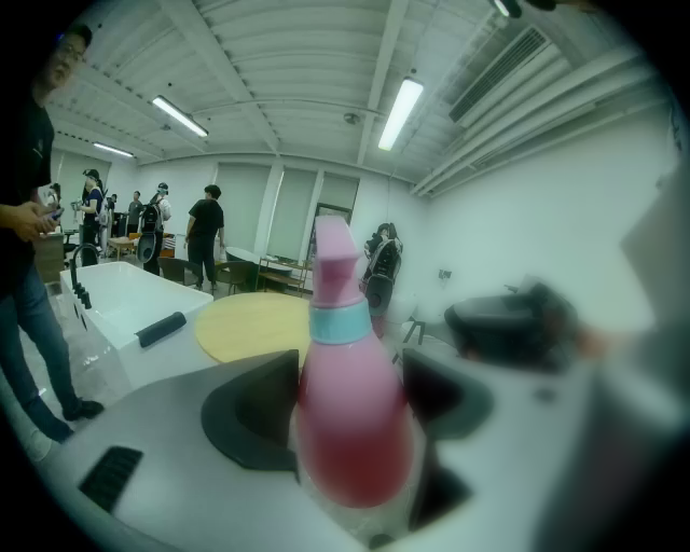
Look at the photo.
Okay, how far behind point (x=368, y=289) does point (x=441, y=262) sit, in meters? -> about 0.48 m
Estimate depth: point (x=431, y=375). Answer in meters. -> about 0.06 m
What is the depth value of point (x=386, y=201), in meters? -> about 2.95 m
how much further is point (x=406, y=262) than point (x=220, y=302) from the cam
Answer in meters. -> about 2.46 m
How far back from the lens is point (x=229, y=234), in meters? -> about 2.92 m
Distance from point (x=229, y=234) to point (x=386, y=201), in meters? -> about 3.29 m
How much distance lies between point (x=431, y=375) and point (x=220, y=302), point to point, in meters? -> about 0.80 m
